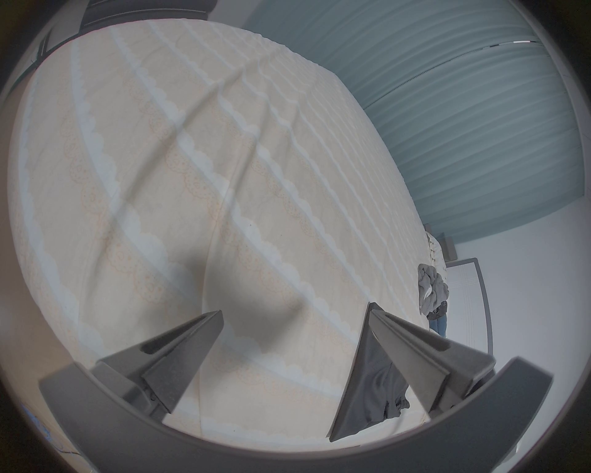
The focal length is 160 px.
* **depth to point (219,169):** 13.1 cm
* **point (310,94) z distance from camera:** 31.7 cm
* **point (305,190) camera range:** 20.1 cm
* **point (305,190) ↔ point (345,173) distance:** 14.9 cm
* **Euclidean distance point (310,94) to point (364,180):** 26.1 cm
